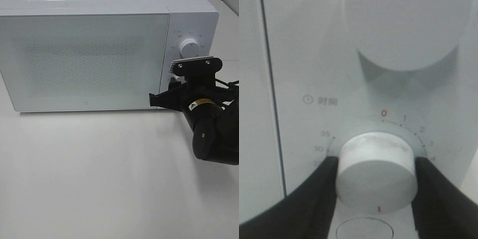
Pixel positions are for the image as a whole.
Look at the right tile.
What's the left/right, up/down, in/out move that gets the jaws onto the round button near (365, 232)? (in millimeters) Leave out the unit. Count right and down and forward as positive.
=> [-6, 52, 16]
